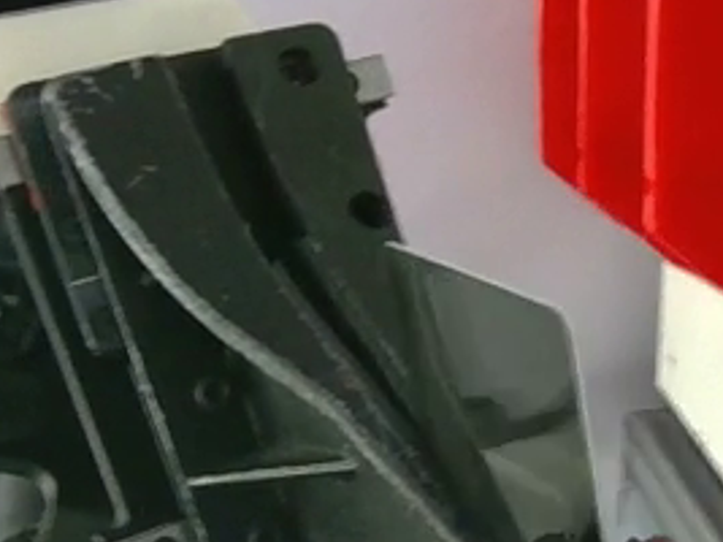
I want to know how far the surface at x=236, y=304 is from the camera. [metres]
Approximately 0.209 metres
How far from the camera would you say the surface at x=521, y=497 is in metres?
Approximately 0.180 metres
Which is farther from the spot the photo was taken from, the surface at x=659, y=23 or the surface at x=36, y=139?
The surface at x=659, y=23
Need to know the nearer one: the surface at x=288, y=6 or the surface at x=20, y=180.
The surface at x=20, y=180
